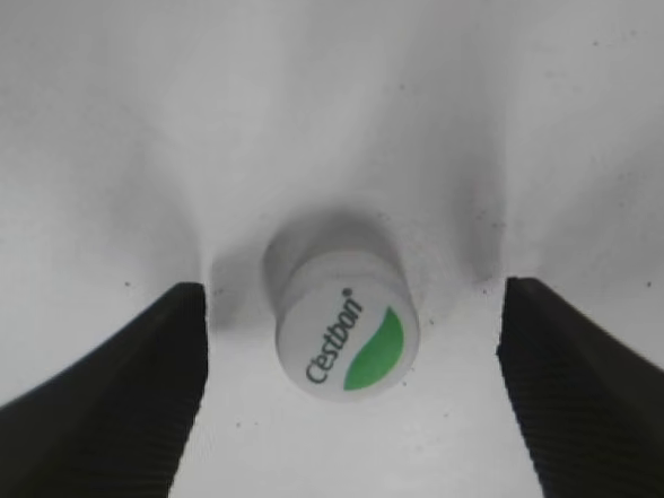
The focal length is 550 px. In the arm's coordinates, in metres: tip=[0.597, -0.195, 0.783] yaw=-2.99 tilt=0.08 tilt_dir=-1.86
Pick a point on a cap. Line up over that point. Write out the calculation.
Cap: pixel (341, 332)
Where the gripper would land: (358, 322)
Gap right in the image ≈ -0.005 m
Gap up in the image ≈ 0.003 m
Image right, in the arm's axes = (cos(yaw), sin(yaw)) = (cos(-2.99), sin(-2.99)) = (-0.989, -0.151)
Image up, in the arm's axes = (-sin(yaw), cos(yaw)) = (0.151, -0.989)
Move = gap right × image right + gap up × image up = -0.005 × (-0.989, -0.151) + 0.003 × (0.151, -0.989) = (0.005, -0.002) m
Target = tip + move = (0.597, -0.195) + (0.005, -0.002) = (0.602, -0.197) m
Length of the move = √(0.005² + (-0.002)²) = 0.005 m
Lined up before the move (within 0.02 m)? 0.005 < 0.02, so yes
